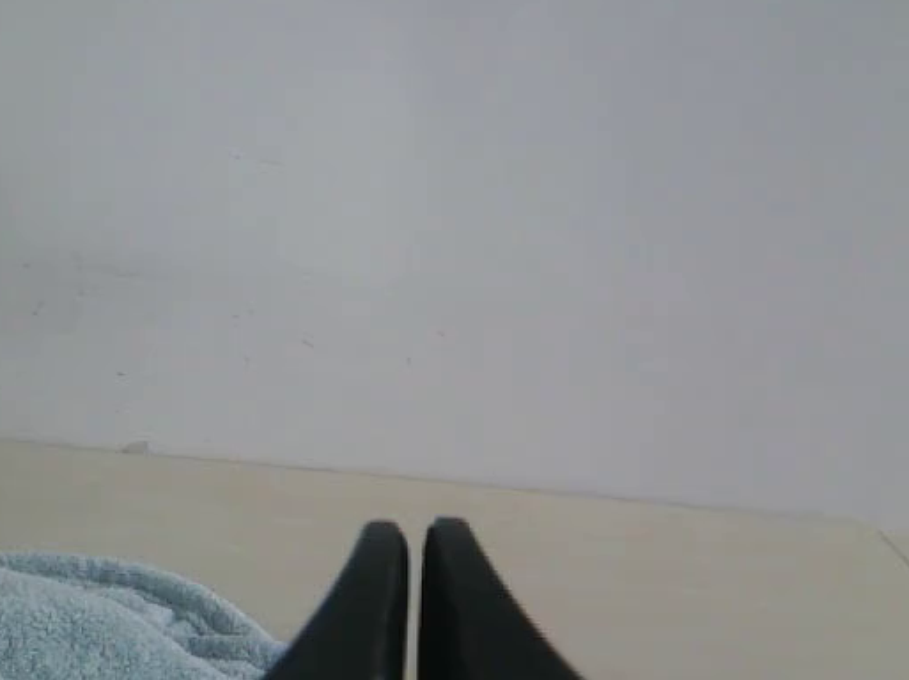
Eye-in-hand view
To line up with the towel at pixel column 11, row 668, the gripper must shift left.
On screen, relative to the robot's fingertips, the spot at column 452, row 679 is lower.
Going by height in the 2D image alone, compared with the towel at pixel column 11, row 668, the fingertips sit higher.
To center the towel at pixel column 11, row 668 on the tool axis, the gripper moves 20.7 centimeters to the left and 23.8 centimeters down.
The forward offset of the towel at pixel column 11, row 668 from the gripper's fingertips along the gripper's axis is 26.6 centimeters.
